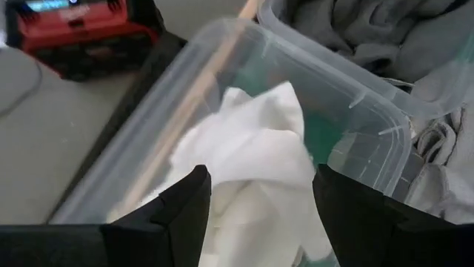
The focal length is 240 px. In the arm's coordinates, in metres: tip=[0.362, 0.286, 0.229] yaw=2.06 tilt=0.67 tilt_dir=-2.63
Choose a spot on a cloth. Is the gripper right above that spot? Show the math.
Cloth: pixel (441, 189)
Going straight down, the gripper lands at: (254, 192)
Offset right in the picture ≈ 0.225 m
Offset up in the picture ≈ 0.013 m
Picture right, in the arm's axes = (cos(yaw), sin(yaw)) = (cos(2.06), sin(2.06)) = (-0.470, 0.883)
Picture up, in the arm's axes = (-sin(yaw), cos(yaw)) = (-0.883, -0.470)
Move = offset right * picture right + offset up * picture up = 0.225 * (-0.470, 0.883) + 0.013 * (-0.883, -0.470) = (-0.117, 0.193) m
Goal = tip + move = (0.362, 0.286) + (-0.117, 0.193) = (0.245, 0.479) m
Length of the move = sqrt((-0.117)^2 + 0.193^2) = 0.226 m
Lined up (within 0.02 m)? 0.226 >= 0.02, so no
